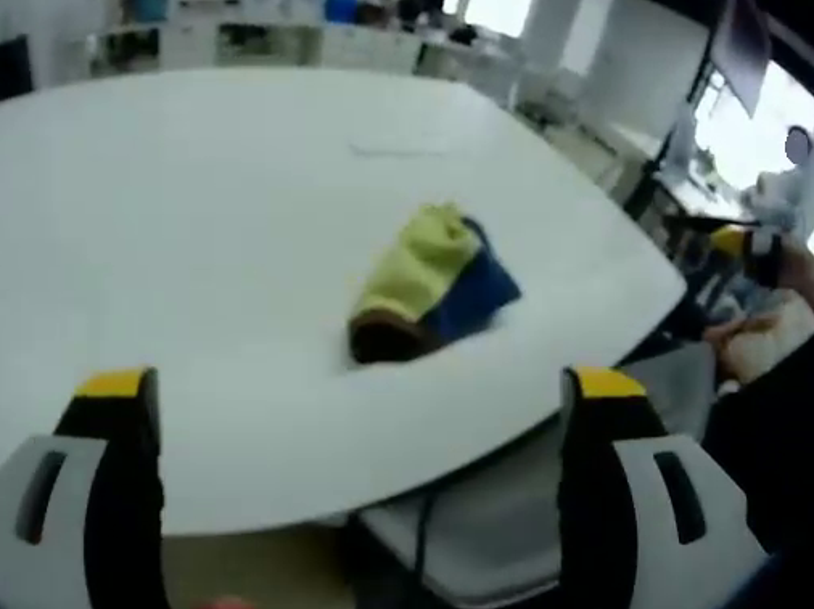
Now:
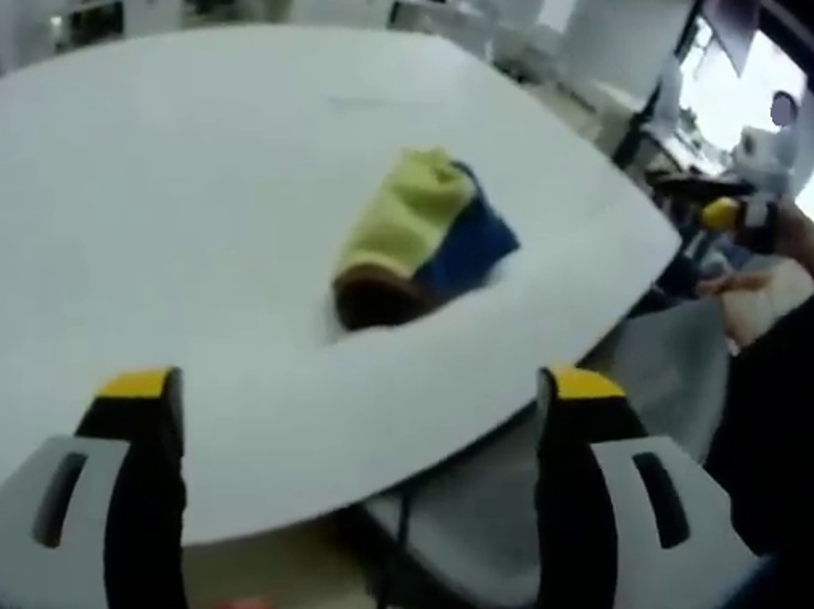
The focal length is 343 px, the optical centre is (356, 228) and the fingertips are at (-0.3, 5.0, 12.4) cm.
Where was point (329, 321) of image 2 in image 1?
[342, 354]
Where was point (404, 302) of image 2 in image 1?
[411, 343]
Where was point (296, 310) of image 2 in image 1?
[310, 344]
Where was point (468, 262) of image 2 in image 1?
[472, 310]
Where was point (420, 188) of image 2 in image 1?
[431, 243]
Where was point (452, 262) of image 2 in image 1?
[457, 310]
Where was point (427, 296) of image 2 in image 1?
[432, 338]
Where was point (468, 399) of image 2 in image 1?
[464, 428]
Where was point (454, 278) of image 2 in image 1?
[458, 324]
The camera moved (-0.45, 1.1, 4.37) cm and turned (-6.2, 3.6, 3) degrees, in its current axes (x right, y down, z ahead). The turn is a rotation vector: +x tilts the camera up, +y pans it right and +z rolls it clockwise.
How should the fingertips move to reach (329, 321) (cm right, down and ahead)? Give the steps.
Match in image 1: (342, 354)
Lens distortion: small
Corrected for the turn = (342, 354) rotated by (6.2, -3.6, -3) degrees = (327, 315)
Parallax in y = 315 - 321 = -6 px, too small to triangulate
Depth ~ 30.9 cm
Right of the camera ~ -2.5 cm
Down from the camera ~ 8.7 cm
Offset = (right, down, depth) - fingertips = (-2.5, 8.7, 30.9) - (-0.3, 5.0, 12.4) = (-2.2, 3.7, 18.5) cm
Would closing now pinch that exact spot? no
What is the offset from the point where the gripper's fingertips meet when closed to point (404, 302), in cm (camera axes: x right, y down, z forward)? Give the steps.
Match in image 1: (411, 343)
Lens distortion: too large to triangulate
Depth ~ 31.3 cm
Right of the camera ~ 4.5 cm
Down from the camera ~ 7.0 cm
Offset = (right, down, depth) - fingertips = (4.5, 7.0, 31.3) - (-0.3, 5.0, 12.4) = (4.8, 2.0, 18.9) cm
Would closing now pinch that exact spot? no
